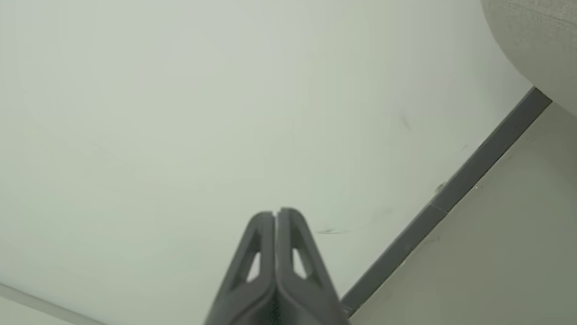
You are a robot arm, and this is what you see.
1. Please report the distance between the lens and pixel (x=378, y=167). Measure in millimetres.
around 886 millimetres
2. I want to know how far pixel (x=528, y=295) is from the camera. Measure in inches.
around 27 inches
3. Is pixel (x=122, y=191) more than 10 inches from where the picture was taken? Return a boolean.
true
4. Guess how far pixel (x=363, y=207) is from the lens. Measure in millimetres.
around 923 millimetres
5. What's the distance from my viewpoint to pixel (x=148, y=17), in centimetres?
around 76 centimetres
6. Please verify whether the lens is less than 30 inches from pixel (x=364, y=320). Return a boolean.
false
